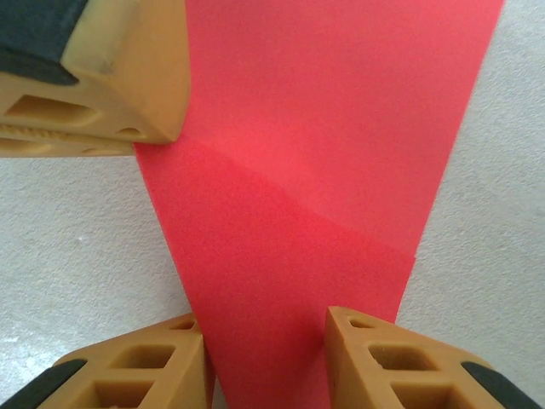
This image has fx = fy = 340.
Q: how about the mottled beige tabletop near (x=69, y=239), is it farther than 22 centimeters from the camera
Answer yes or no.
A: No.
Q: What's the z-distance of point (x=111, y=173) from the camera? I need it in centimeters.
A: 10.4 centimeters.
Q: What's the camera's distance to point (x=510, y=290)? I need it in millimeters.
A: 109 millimeters.
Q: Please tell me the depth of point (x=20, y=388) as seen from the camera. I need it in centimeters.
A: 9.4 centimeters.
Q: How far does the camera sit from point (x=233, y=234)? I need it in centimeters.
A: 9.5 centimeters.
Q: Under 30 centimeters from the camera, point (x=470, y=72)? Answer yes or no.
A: Yes.
